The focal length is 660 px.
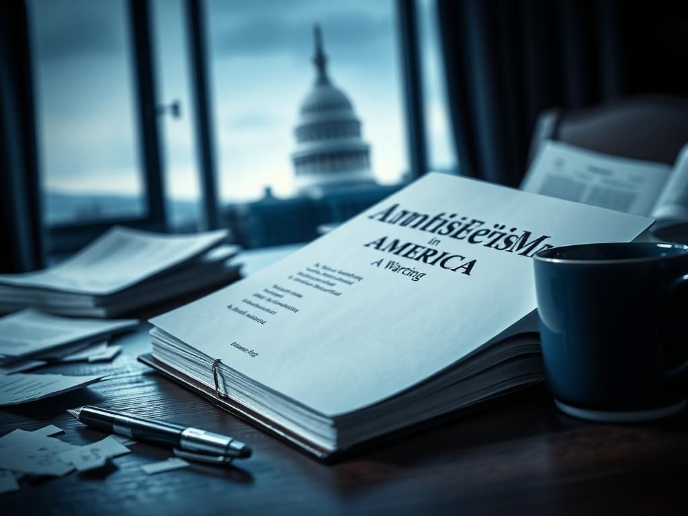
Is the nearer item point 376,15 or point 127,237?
point 127,237

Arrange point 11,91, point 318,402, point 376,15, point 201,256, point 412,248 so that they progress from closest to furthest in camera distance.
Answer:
point 318,402 < point 412,248 < point 201,256 < point 11,91 < point 376,15

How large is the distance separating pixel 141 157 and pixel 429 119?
1.47 metres

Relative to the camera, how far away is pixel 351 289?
48 cm

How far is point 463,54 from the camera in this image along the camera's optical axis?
3.20m

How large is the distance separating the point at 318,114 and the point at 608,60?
142 centimetres

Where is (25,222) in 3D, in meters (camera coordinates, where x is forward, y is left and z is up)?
(2.44, 1.18, 0.13)

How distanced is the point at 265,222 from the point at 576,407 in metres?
2.37

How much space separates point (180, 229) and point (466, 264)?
2.80m

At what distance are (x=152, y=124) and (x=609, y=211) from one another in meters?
2.59

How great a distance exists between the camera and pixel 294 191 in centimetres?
333

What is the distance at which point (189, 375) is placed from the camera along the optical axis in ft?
1.61

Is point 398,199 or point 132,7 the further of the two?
point 132,7

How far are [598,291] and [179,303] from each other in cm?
61

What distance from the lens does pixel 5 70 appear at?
7.65 feet

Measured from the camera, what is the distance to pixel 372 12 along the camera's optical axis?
3.36 meters

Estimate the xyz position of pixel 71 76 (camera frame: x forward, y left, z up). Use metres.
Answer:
(2.79, 1.16, 0.77)

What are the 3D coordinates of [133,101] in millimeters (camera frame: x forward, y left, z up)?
(2791, 894, 663)

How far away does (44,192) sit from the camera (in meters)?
2.51

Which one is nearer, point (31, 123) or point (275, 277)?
point (275, 277)

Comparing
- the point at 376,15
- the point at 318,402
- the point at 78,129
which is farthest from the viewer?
the point at 376,15

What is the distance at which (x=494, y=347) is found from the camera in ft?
1.27

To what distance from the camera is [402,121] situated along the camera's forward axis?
11.3 feet
